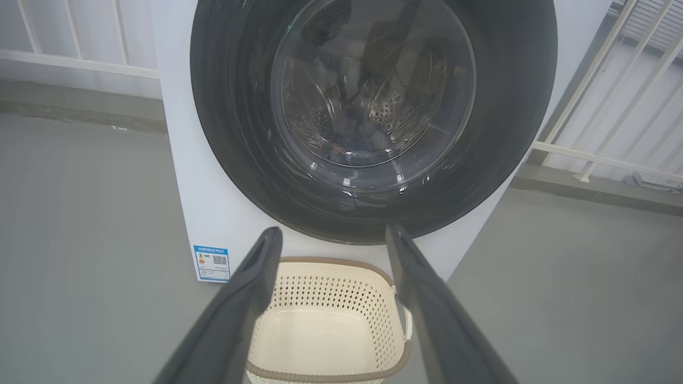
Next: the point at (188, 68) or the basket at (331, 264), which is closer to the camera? point at (188, 68)
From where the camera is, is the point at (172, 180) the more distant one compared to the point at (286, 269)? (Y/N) Y
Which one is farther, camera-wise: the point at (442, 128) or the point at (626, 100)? point at (626, 100)
